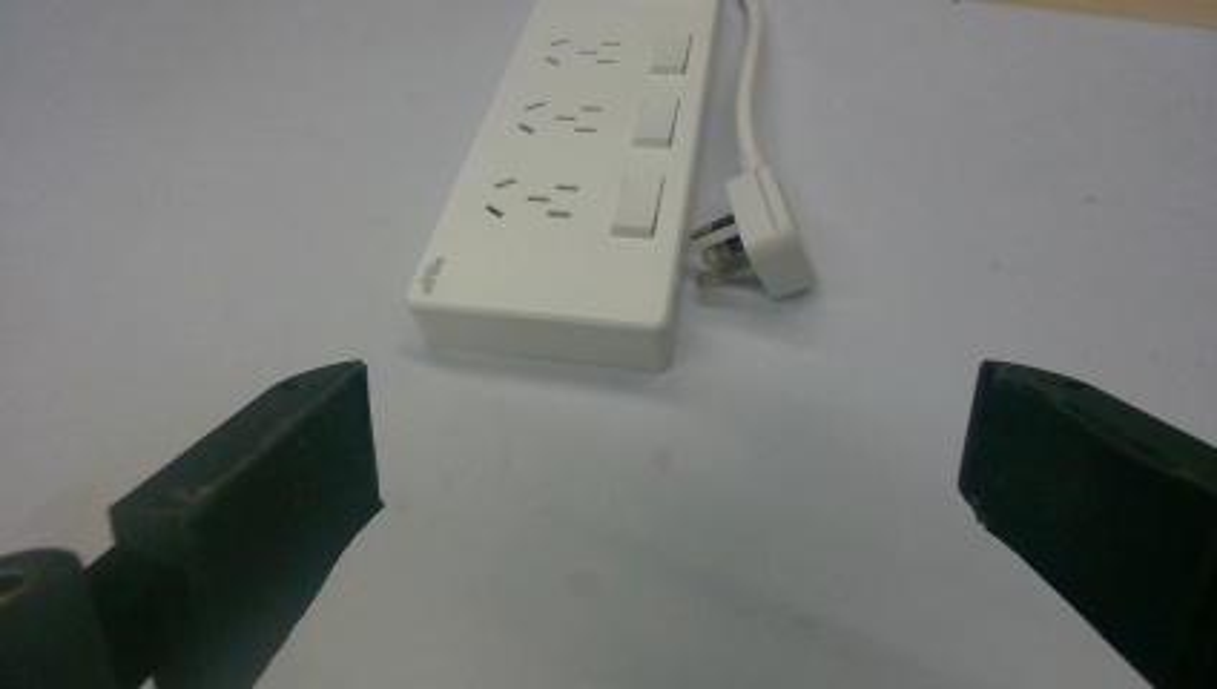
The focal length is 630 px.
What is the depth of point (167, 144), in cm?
29.9
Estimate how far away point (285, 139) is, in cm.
29.3
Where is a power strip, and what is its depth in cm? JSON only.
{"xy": [546, 279], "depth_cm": 19.9}
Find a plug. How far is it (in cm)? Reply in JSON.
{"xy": [762, 254], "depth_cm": 19.0}
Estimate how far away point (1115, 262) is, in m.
0.210
